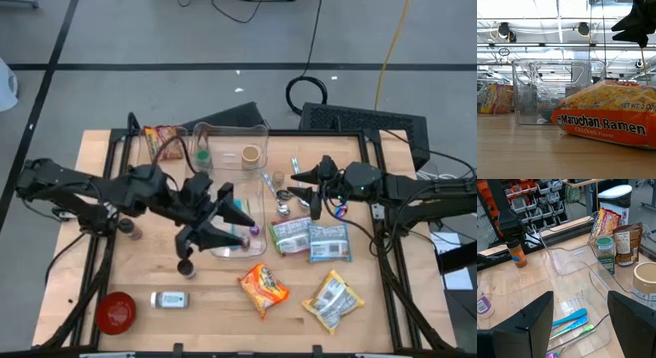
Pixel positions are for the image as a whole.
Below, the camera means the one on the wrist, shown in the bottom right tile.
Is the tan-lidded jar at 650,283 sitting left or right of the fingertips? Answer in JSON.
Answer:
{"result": "right"}
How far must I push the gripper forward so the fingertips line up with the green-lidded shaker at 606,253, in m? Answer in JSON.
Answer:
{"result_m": 0.296}
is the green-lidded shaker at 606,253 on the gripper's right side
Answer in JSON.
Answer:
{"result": true}
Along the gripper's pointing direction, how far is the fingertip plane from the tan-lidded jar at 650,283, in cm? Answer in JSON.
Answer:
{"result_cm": 14.3}
